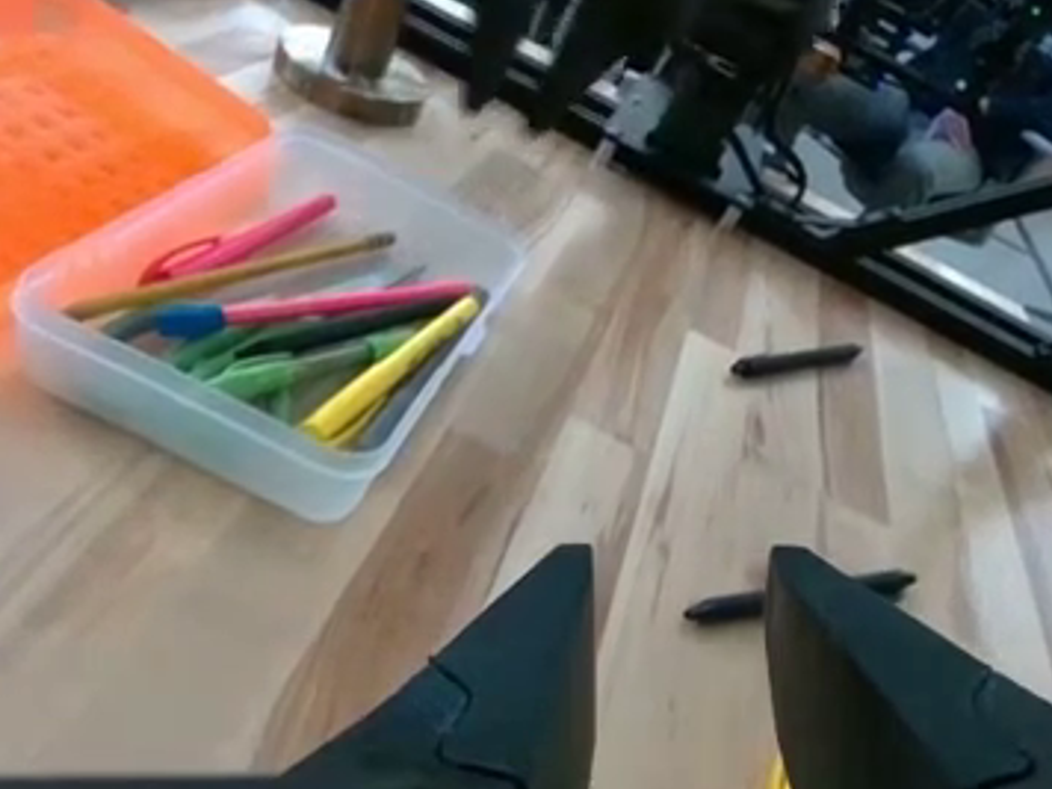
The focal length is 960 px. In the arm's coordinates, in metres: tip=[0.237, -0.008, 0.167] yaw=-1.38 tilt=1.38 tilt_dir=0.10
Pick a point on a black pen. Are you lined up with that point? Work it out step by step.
Black pen: at (722, 610)
Spot straight below the gripper: below the picture
Error right in the picture ~ 0.110 m
Error up in the picture ~ 0.202 m
Picture right, in the arm's axes = (cos(yaw), sin(yaw)) = (cos(-1.38), sin(-1.38)) = (0.190, -0.982)
Picture up, in the arm's axes = (-sin(yaw), cos(yaw)) = (0.982, 0.190)
Move = error right * picture right + error up * picture up = 0.110 * (0.190, -0.982) + 0.202 * (0.982, 0.190) = (0.219, -0.070) m
Target = tip + move = (0.237, -0.008) + (0.219, -0.070) = (0.456, -0.078) m
Length of the move = sqrt(0.219**2 + (-0.070)**2) = 0.230 m
Lined up (within 0.02 m)? 0.230 >= 0.02, so no
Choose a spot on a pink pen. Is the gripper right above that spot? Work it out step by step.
Pink pen: at (217, 249)
Spot straight below the gripper: below the picture
Error right in the picture ~ -0.128 m
Error up in the picture ~ 0.296 m
Picture right, in the arm's axes = (cos(yaw), sin(yaw)) = (cos(-1.38), sin(-1.38)) = (0.190, -0.982)
Picture up, in the arm's axes = (-sin(yaw), cos(yaw)) = (0.982, 0.190)
Move = error right * picture right + error up * picture up = -0.128 * (0.190, -0.982) + 0.296 * (0.982, 0.190) = (0.266, 0.182) m
Target = tip + move = (0.237, -0.008) + (0.266, 0.182) = (0.503, 0.174) m
Length of the move = sqrt(0.266**2 + 0.182**2) = 0.322 m
Lined up (within 0.02 m)? 0.322 >= 0.02, so no
